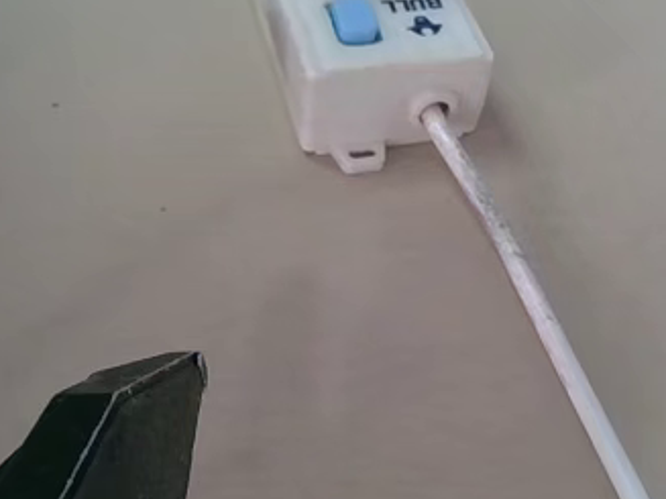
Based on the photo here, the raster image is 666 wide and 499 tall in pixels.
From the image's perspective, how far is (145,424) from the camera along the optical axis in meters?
0.08

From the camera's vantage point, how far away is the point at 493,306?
0.23 metres

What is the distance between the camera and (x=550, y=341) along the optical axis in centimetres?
20.2

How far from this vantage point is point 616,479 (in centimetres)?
18.1

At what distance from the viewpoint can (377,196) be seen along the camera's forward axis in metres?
0.25

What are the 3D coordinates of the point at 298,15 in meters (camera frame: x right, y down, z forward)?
(-0.009, -0.066, 0.232)

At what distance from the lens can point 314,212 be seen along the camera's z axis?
24.1cm

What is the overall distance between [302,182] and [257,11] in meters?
0.08

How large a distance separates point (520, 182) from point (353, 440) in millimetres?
109

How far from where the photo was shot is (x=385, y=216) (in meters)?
0.24

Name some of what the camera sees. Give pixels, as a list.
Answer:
- cord (561, 361)

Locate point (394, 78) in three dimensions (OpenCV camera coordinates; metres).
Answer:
(0.017, -0.047, 0.226)

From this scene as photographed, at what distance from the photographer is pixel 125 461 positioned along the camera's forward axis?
0.242 ft

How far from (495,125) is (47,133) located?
0.14 meters

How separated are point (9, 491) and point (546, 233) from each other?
8.06 inches
